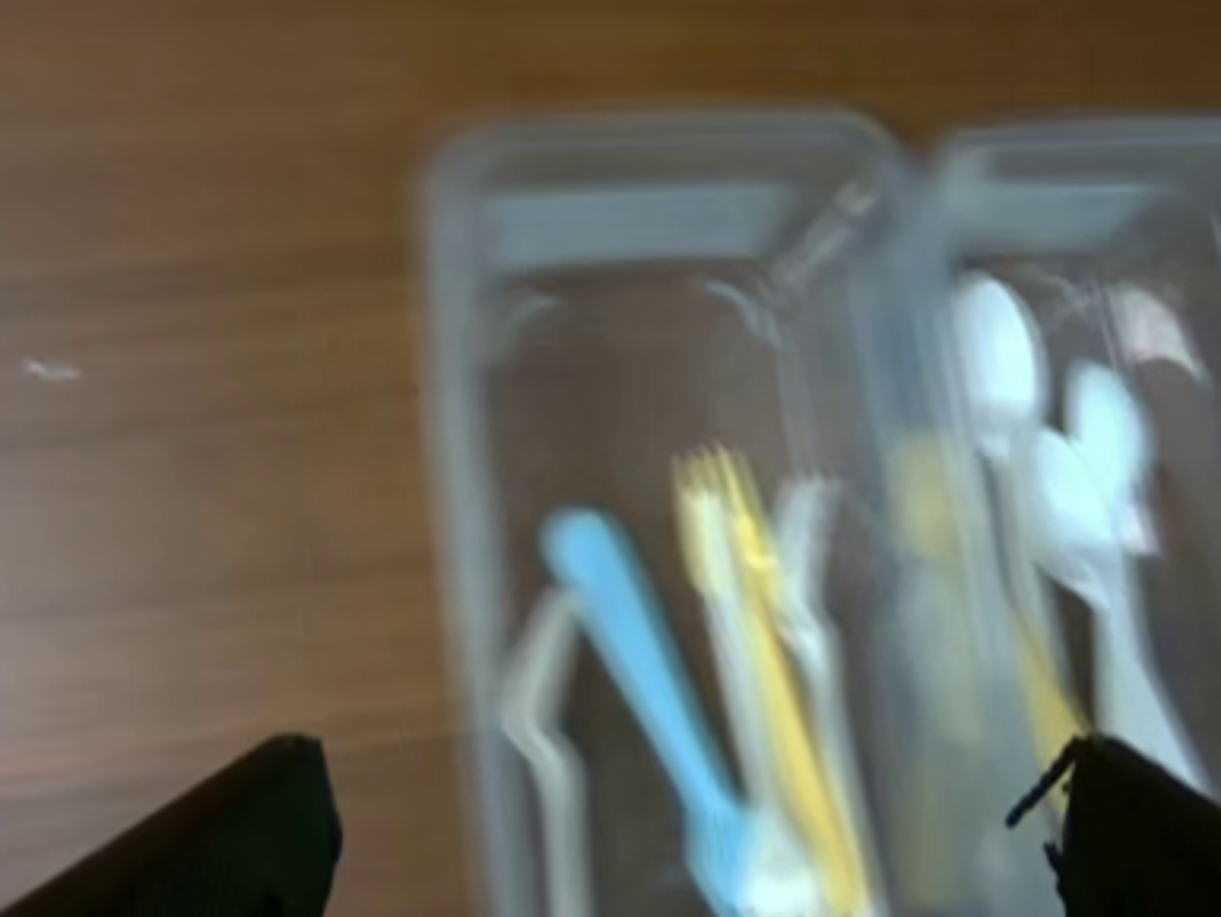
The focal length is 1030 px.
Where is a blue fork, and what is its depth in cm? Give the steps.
Pixel: (588, 547)
Edge pixels: (568, 508), (740, 882)
Size in pixels = √((740 - 568)² + (882 - 508)²) = 412 px
Physical size ≈ 13.4 cm
Distance = focal length × physical size / size in pixels = 1030 × 13.4 / 412 = 33.5 cm
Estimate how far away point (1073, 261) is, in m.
0.399
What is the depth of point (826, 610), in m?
0.355
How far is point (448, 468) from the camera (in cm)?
34.0
